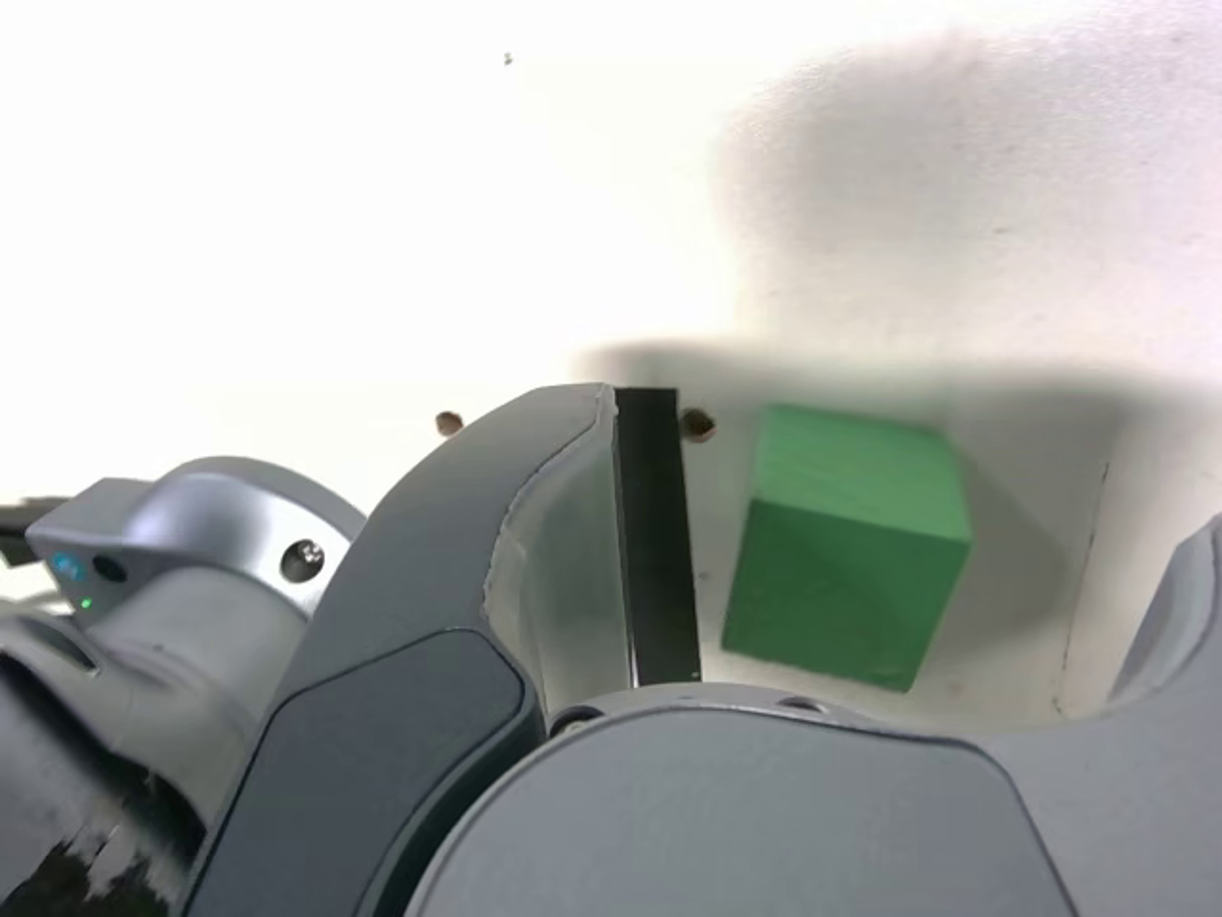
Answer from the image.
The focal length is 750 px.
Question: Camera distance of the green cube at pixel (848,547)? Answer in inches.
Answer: It's 5.4 in away.

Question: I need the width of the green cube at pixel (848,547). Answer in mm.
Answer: Something like 39 mm.

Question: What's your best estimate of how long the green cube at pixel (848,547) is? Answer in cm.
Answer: Probably 5.5 cm.

